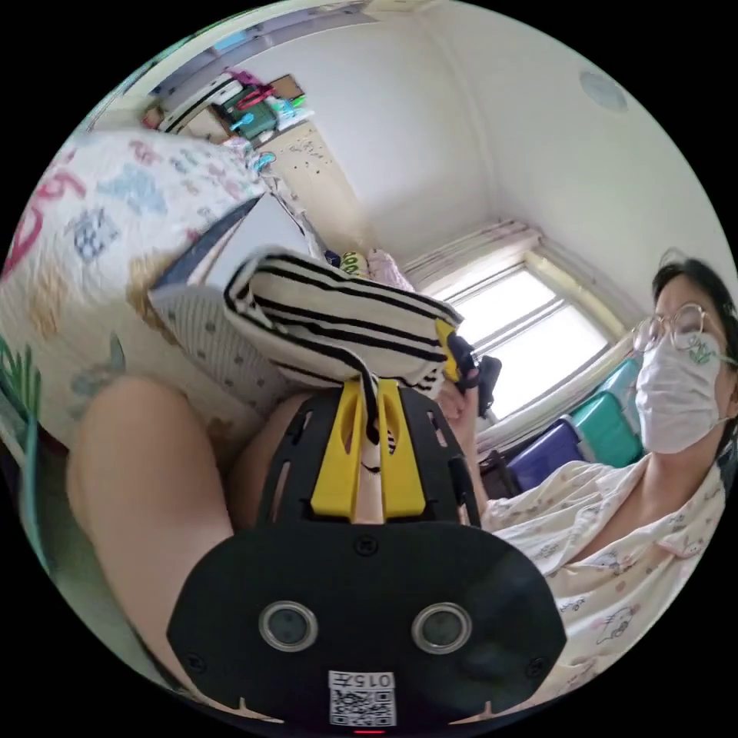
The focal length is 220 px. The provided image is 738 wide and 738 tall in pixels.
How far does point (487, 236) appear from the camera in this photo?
2.661 m

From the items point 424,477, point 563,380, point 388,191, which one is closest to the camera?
point 424,477

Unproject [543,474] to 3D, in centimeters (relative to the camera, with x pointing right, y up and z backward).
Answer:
(93.1, -53.5, -88.6)

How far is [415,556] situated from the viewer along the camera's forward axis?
43 millimetres

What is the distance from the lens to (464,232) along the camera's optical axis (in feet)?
10.009

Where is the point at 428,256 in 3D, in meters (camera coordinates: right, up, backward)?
(0.866, 1.857, -2.987)

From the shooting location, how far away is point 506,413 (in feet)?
6.642

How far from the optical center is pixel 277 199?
1.557m

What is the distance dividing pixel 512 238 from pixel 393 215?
1843 mm

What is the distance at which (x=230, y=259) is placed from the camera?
435mm

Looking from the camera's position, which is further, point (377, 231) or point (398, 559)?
point (377, 231)

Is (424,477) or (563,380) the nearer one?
(424,477)

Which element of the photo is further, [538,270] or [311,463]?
[538,270]

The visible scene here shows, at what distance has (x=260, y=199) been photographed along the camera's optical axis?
0.934 m

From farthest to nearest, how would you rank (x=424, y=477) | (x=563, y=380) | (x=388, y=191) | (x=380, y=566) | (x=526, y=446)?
(x=388, y=191) → (x=563, y=380) → (x=526, y=446) → (x=424, y=477) → (x=380, y=566)

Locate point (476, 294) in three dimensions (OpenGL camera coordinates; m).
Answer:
(1.546, 1.229, -2.878)

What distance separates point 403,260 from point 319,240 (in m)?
1.396

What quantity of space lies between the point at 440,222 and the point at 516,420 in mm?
3223

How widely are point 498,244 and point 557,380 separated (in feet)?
6.787

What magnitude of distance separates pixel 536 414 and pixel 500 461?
84.0cm

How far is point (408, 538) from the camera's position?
0.047 meters

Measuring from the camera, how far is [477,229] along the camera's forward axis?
2.980m

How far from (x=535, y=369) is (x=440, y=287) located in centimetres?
159.8
